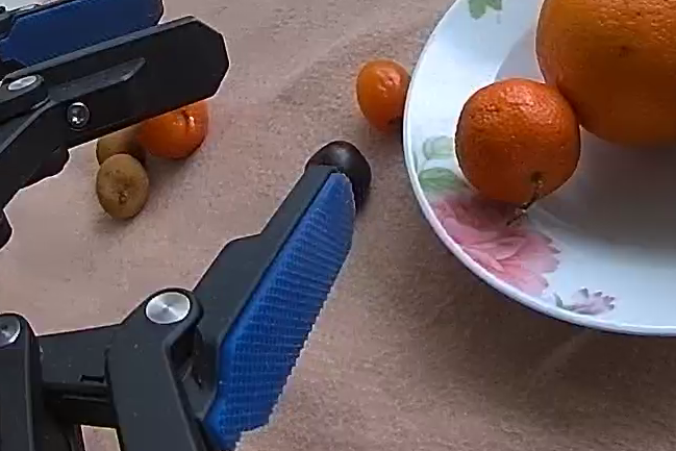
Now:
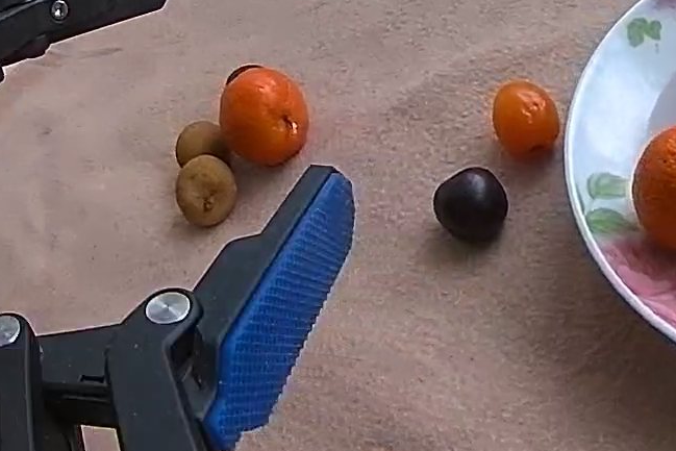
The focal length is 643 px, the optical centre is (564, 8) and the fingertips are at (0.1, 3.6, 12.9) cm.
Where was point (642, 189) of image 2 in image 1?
[459, 146]
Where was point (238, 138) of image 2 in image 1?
[146, 135]
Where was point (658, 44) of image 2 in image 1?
[500, 14]
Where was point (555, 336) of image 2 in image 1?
[412, 292]
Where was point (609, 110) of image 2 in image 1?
[451, 79]
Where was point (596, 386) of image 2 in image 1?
[447, 337]
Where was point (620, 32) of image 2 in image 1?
[462, 6]
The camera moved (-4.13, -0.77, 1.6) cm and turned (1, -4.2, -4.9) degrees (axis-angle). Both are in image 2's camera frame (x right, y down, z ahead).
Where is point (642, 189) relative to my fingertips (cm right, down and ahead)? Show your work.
Match in image 1: (459, 146)
Lens distortion: small
Without the rotation = (459, 146) rotated by (-1, 4.2, 4.9) degrees = (495, 149)
Shift in x = 495 − 642 = -147 px
Pixels from centre = 495 − 564 = -69 px
Depth = (focal length × move right − pixels from centre × move ahead) / shift = (643 × (-4.13) − (-69) × 1.6) / (-147) = (-2655.59 − (-110.4)) / (-147) = -2545.19 / (-147) = 17.3 cm
Right of the camera ≈ 2.2 cm
Down from the camera ≈ 5.0 cm
Offset = (right, down, depth) − fingertips = (2.2, 5.0, 17.3) − (0.1, 3.6, 12.9) = (2.1, 1.4, 4.4) cm
Would closing now pinch that exact spot? no
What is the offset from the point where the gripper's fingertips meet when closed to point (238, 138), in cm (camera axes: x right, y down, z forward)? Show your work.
Match in image 1: (146, 135)
Lens distortion: too large to triangulate
Estimated depth ≈ 23.8 cm
Right of the camera ≈ -13.5 cm
Down from the camera ≈ 5.4 cm
Offset = (right, down, depth) − fingertips = (-13.5, 5.4, 23.8) − (0.1, 3.6, 12.9) = (-13.6, 1.8, 10.9) cm
Would closing now pinch that exact spot? no
